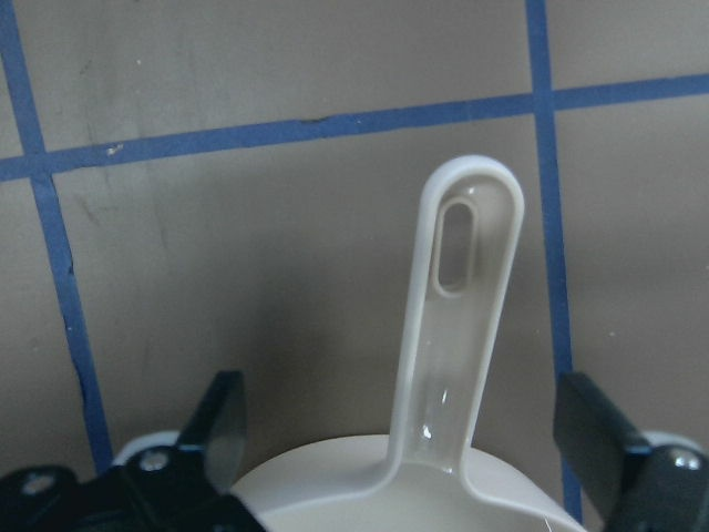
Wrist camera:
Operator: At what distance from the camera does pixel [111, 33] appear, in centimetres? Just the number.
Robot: 23.2
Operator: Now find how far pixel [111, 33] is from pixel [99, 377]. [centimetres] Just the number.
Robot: 16.0
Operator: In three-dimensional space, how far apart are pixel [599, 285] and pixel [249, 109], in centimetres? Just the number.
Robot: 19.1
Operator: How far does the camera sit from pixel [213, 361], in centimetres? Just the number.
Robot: 24.7
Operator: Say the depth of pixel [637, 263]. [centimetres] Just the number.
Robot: 25.6
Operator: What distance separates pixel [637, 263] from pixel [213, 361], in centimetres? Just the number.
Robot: 21.5
